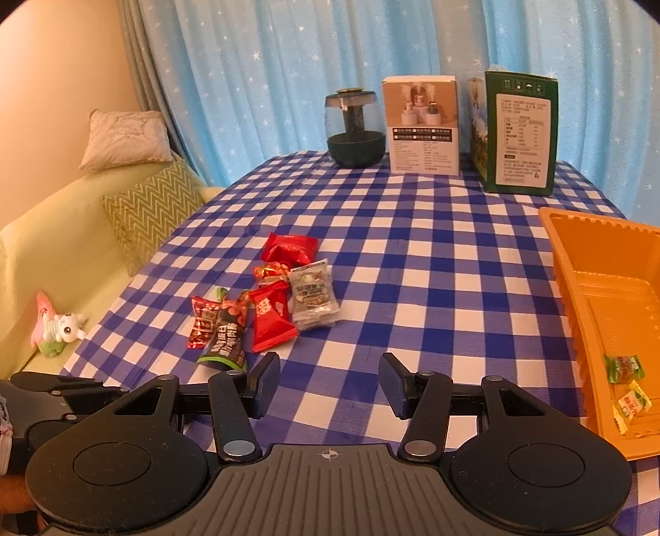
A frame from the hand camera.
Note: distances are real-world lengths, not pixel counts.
Between the point at [390, 168] and the point at [144, 260], how far is it?
around 101.3 cm
Between the point at [124, 149] and the point at [392, 420], how far is it?
around 142.7 cm
Between the point at [340, 276] and the point at [95, 309], how far is it?
around 115.7 cm
How far away from the viewer does the point at [124, 149] sit?
around 103.7 cm
Which is closer: the point at [340, 276], the point at [144, 260]?
the point at [340, 276]
What depth does the camera see the point at [392, 420] at?
around 20.7 cm
depth from camera for the point at [95, 309]
around 98.9 cm
